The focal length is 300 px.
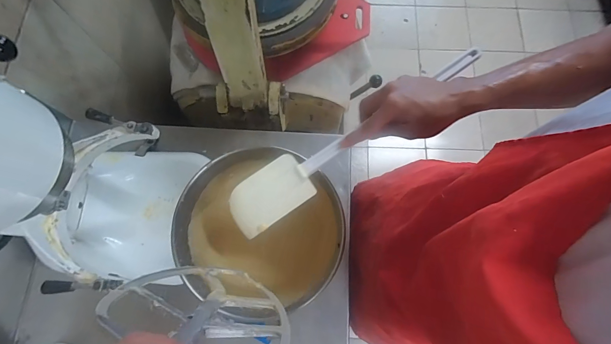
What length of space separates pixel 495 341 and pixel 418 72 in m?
1.654

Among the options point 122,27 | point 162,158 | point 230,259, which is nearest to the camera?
point 230,259

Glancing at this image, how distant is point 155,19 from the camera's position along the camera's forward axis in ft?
3.614

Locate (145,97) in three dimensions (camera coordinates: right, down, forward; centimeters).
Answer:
(-53.4, -24.6, 103.6)

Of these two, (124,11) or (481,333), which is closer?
(481,333)

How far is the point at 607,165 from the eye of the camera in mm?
190

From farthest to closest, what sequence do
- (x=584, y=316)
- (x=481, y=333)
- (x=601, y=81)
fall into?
1. (x=601, y=81)
2. (x=481, y=333)
3. (x=584, y=316)

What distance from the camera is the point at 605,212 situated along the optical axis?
0.193m

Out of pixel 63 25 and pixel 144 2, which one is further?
pixel 144 2

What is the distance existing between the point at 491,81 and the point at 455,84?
4.3cm

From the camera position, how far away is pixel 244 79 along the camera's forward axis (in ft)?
2.088

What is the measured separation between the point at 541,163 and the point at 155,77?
45.39 inches

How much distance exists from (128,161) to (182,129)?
0.130m

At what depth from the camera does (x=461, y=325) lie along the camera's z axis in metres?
0.282

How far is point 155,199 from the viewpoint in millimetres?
648

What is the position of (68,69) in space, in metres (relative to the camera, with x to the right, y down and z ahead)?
(-0.580, -0.250, 0.765)

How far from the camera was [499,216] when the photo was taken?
23.1 centimetres

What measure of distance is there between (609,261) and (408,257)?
0.780 feet

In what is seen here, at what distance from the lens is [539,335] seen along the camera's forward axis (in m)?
0.188

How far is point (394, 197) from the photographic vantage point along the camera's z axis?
1.764ft

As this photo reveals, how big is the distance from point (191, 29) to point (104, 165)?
1.139 feet

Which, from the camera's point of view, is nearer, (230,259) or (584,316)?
(584,316)

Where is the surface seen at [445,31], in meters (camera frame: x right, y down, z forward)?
(0.794, -0.790, 1.730)
